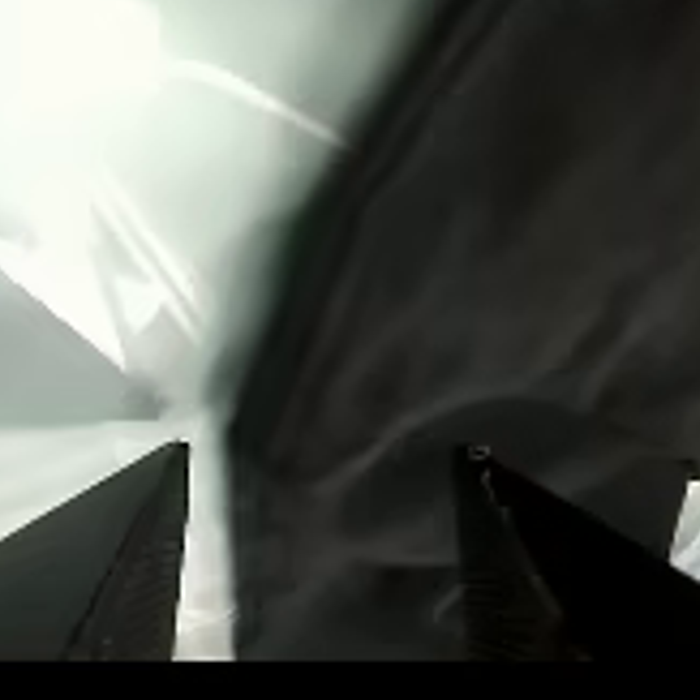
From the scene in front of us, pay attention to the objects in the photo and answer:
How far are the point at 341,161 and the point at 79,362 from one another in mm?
48

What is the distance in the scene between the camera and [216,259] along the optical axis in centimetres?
14.8

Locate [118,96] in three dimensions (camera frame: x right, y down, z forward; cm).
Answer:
(-2.7, -2.9, 11.7)

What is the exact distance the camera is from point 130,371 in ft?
0.512

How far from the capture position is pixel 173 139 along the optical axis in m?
0.127

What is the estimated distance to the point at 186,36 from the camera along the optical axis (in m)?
0.117

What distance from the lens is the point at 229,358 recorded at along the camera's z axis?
0.550 ft

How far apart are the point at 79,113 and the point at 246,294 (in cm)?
4.8

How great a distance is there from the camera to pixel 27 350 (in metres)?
0.140

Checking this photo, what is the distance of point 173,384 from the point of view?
0.540 ft

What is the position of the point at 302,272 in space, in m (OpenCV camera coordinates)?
(-0.007, -0.012, 0.162)

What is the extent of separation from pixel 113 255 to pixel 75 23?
36 mm

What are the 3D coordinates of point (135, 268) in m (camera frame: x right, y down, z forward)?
(-0.029, -0.011, 0.140)

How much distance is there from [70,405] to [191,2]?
6.7 cm

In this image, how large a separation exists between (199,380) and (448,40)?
0.218ft

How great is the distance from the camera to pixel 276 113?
5.25 inches

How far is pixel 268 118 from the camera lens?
0.436 ft

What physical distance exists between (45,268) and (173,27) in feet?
0.119
